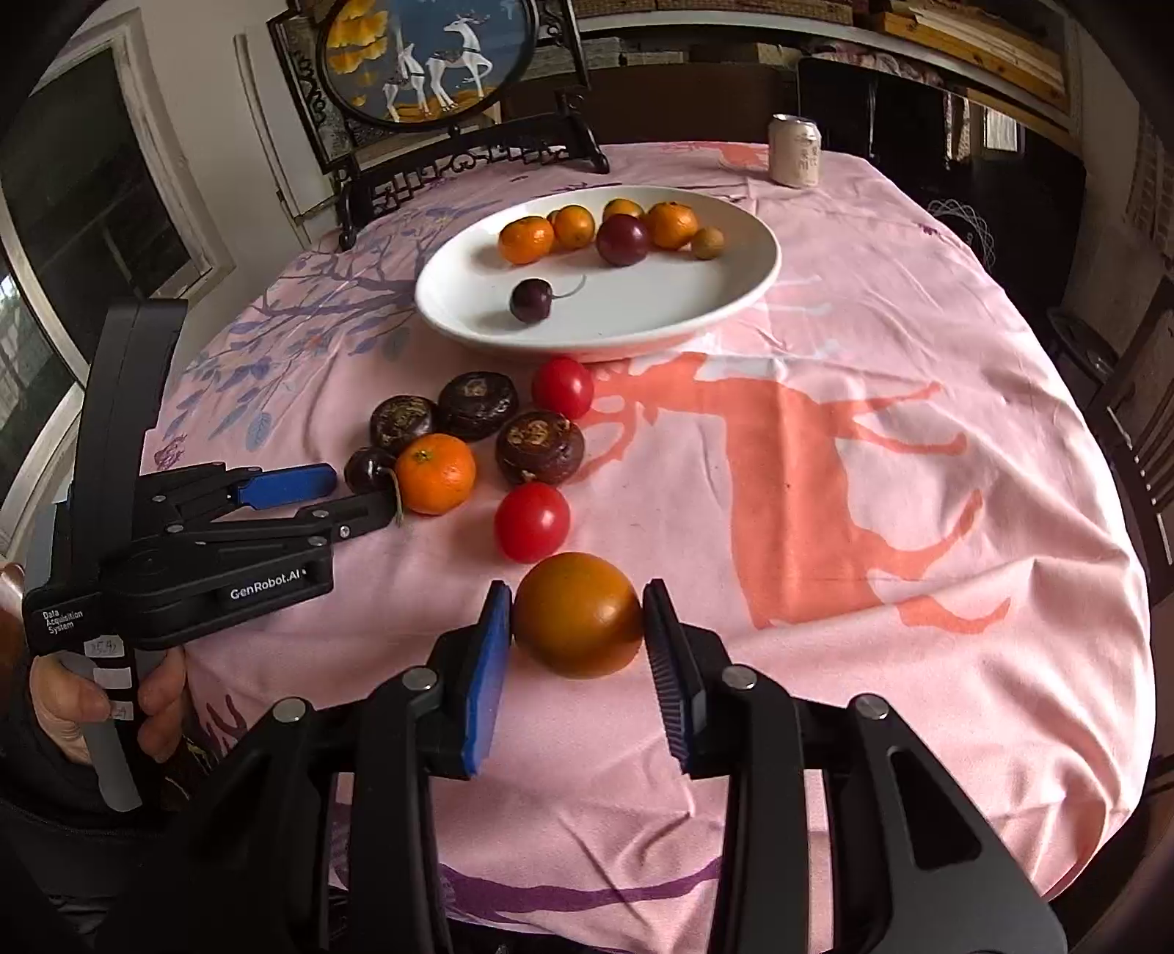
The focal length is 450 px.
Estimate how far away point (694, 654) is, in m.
0.085
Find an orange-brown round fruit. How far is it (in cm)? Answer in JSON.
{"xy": [577, 610], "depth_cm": 11.1}
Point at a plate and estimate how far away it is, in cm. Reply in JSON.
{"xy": [646, 306], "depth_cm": 27.1}
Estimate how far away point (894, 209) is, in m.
0.344
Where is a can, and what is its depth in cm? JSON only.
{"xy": [797, 144], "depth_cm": 36.7}
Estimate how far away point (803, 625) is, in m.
0.140
